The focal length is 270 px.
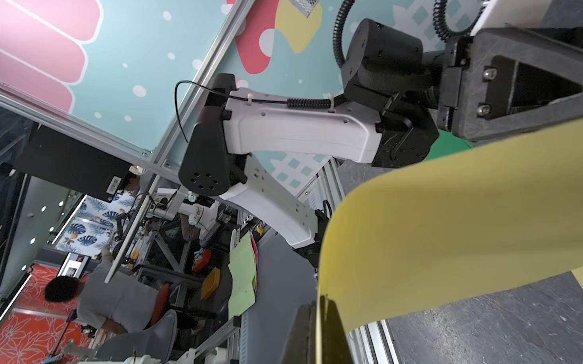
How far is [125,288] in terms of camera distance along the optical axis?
2620mm

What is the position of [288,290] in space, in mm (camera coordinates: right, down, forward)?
(-5, 275, 734)

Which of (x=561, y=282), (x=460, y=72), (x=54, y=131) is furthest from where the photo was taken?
(x=54, y=131)

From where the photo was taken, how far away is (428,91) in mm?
263

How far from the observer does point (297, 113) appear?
0.296 metres

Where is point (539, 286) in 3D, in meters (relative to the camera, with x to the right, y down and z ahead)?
(0.309, 0.122, 0.309)

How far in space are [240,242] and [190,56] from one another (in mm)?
662

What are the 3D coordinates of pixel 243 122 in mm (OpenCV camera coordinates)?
(-52, -62, 297)

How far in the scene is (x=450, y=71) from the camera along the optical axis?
0.189m

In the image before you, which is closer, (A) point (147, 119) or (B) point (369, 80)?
(B) point (369, 80)

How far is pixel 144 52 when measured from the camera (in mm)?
607

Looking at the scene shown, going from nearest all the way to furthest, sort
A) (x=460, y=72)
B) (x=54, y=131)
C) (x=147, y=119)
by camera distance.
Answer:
(x=460, y=72) < (x=147, y=119) < (x=54, y=131)

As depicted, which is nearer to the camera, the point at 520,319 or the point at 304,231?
the point at 520,319

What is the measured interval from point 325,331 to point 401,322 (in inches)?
17.43

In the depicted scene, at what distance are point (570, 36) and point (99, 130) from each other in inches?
33.66

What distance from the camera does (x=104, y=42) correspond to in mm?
592

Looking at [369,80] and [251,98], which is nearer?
[369,80]

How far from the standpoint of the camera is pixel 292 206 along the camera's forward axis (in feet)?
1.429

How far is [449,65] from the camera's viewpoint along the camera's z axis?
191 mm

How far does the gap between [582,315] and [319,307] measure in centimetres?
37.7

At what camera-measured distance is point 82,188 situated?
0.830m

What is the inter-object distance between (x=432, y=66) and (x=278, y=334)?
670 mm

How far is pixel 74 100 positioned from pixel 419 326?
33.36 inches
